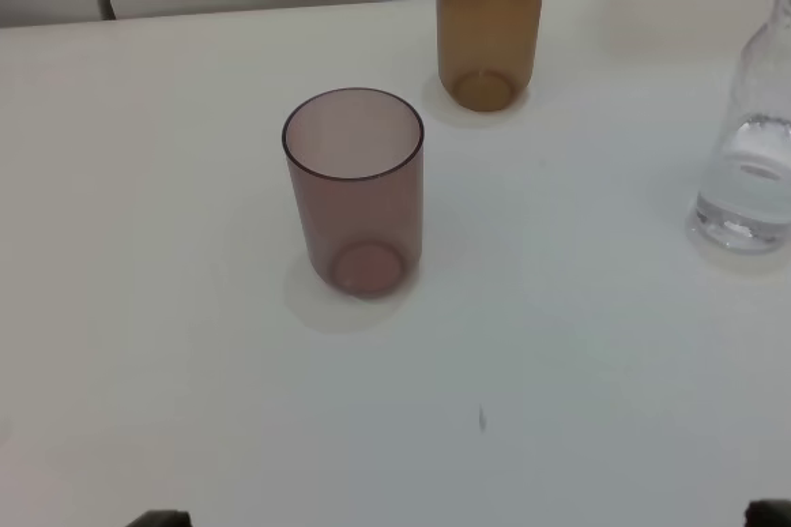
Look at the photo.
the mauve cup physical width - 6 cm
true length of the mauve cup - 10 cm
